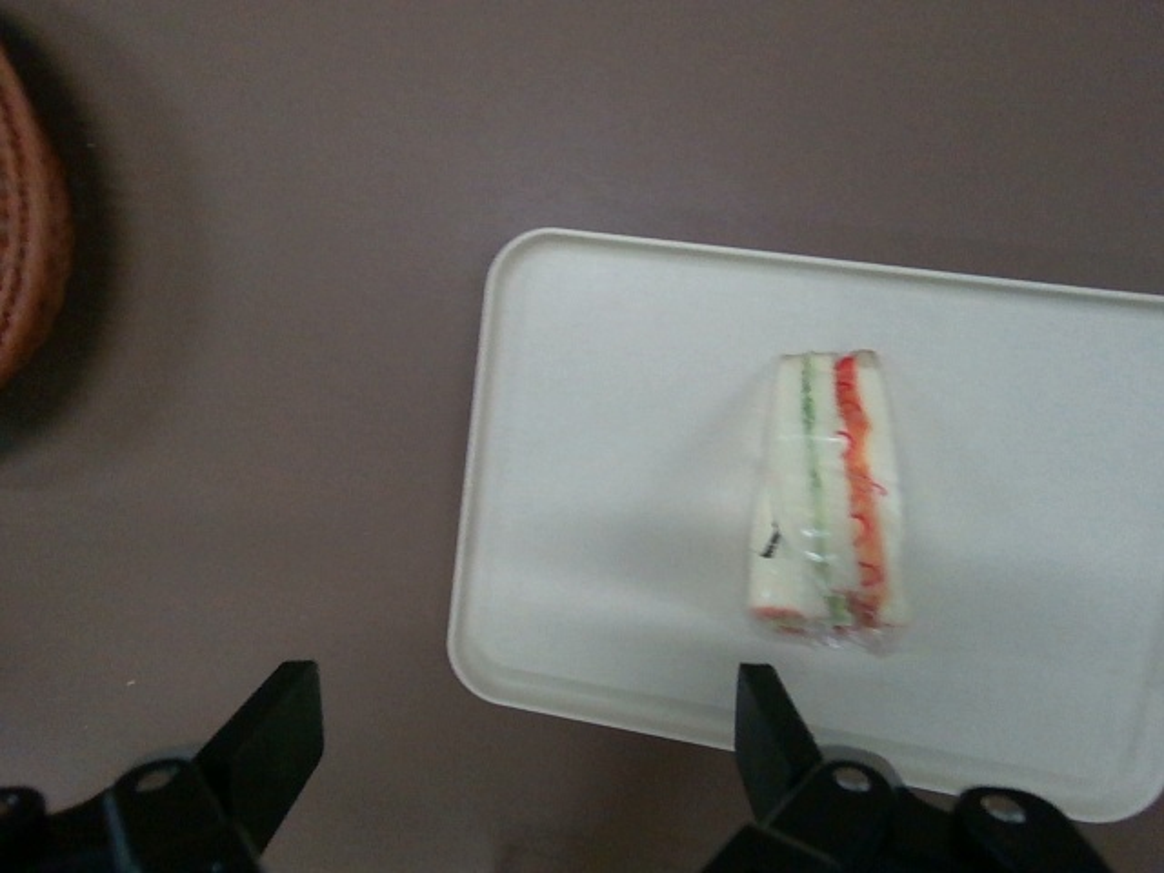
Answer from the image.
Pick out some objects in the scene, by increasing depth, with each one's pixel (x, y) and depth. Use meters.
wrapped sandwich: [826, 537], 0.342 m
white tray: [613, 455], 0.385 m

